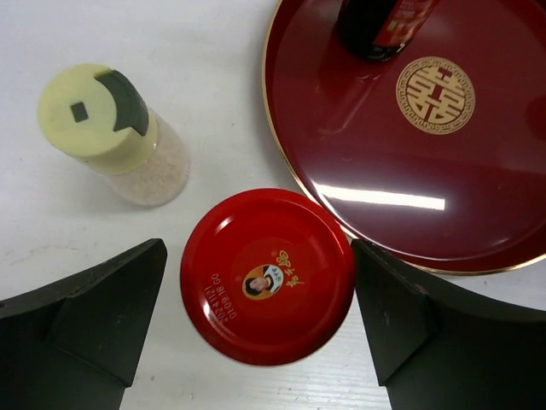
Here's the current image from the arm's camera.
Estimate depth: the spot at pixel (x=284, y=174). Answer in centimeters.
26.8 cm

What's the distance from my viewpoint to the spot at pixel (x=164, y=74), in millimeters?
271 mm

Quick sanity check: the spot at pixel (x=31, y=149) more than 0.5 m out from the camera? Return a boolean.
false

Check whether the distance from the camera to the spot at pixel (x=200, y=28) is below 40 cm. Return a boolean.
true

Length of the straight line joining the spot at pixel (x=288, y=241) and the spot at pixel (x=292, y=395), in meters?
0.170 m

